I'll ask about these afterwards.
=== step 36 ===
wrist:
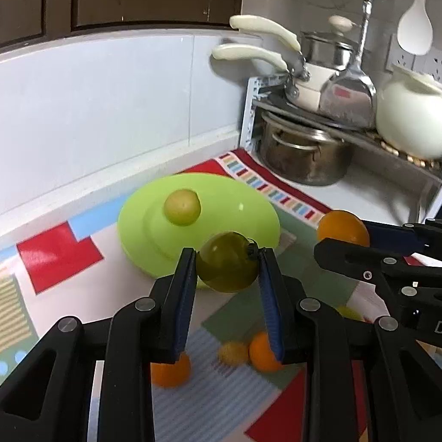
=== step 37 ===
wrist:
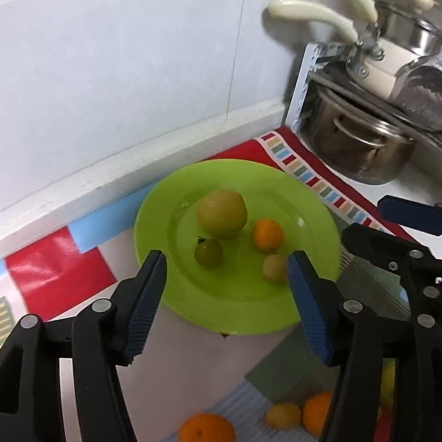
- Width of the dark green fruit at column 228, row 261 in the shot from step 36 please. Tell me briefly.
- Around 0.03 metres, I'd say.
